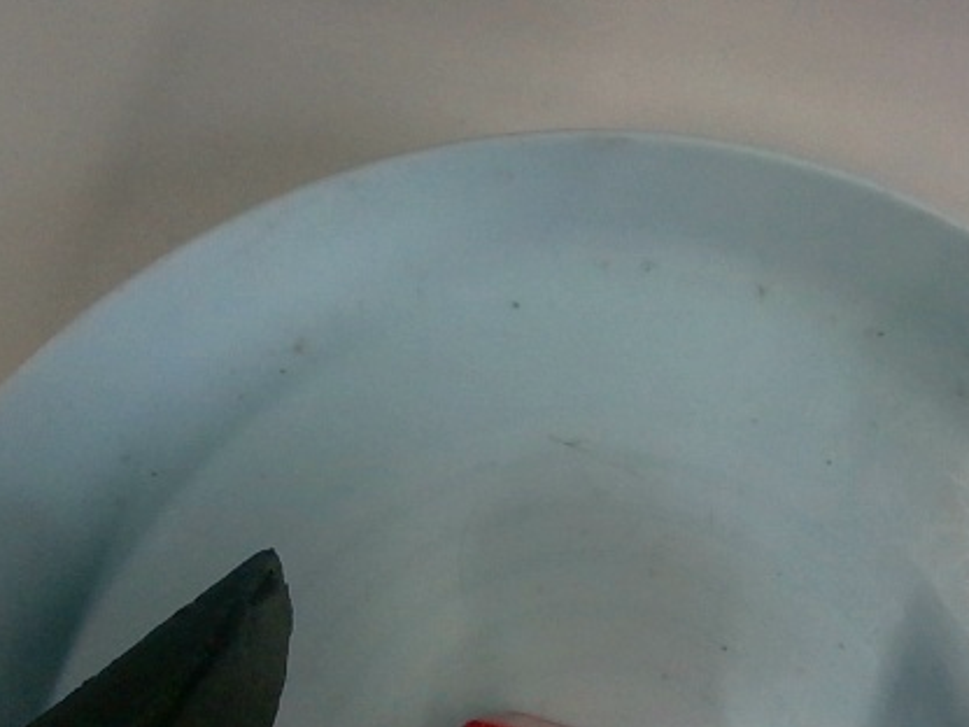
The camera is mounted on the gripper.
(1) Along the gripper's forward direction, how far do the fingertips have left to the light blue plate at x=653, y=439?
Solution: 0.031 m
